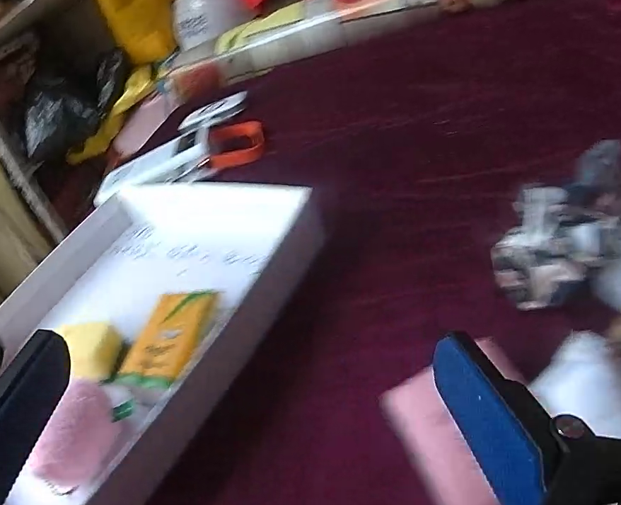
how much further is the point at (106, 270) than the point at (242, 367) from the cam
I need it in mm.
135 millimetres.
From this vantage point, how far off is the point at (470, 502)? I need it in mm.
130 millimetres.
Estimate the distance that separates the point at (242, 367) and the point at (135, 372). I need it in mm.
62 millimetres.
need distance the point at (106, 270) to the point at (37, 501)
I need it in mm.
231 millimetres.
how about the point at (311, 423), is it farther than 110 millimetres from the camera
Yes.
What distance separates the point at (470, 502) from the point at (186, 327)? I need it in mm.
179 millimetres.
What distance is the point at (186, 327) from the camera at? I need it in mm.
243 millimetres.
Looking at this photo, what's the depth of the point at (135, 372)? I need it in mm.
232 millimetres.
